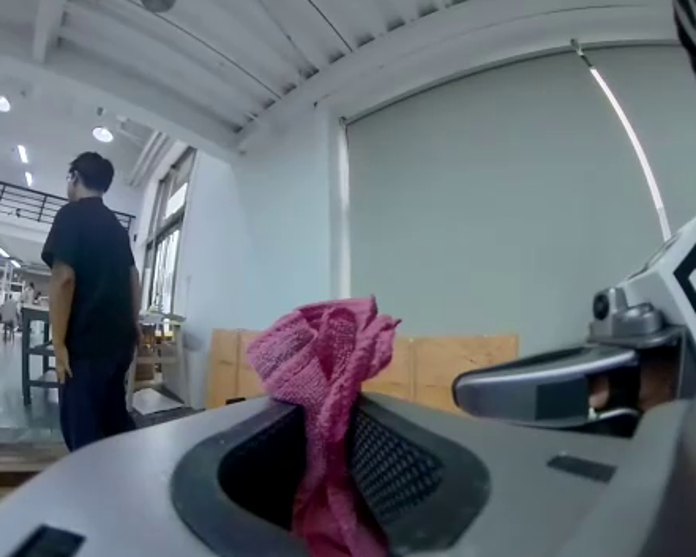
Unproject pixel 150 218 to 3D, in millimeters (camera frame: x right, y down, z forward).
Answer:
(-4097, -1256, 3911)

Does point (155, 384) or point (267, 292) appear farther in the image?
point (155, 384)

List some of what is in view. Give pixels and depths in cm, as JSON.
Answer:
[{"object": "cloth", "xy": [322, 390], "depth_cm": 8.6}]

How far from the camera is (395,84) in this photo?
1.39m

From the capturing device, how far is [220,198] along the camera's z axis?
7.096 ft

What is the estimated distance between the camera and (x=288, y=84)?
1.59 metres

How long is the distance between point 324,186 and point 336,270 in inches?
21.56

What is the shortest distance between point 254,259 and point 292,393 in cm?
173.9

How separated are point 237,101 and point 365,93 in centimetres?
114.4

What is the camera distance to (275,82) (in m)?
1.55

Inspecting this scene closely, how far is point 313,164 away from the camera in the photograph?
152.7cm

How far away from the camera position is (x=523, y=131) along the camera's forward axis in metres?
1.02

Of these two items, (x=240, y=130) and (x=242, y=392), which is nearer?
(x=242, y=392)

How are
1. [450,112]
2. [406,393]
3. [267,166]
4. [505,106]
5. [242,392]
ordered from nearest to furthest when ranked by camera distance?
[406,393], [505,106], [450,112], [242,392], [267,166]

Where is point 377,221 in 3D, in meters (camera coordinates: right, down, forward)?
(0.181, -0.338, 1.396)

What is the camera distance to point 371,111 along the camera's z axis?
5.134 feet

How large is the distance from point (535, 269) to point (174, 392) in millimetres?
2844

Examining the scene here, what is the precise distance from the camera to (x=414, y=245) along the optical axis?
1264 mm
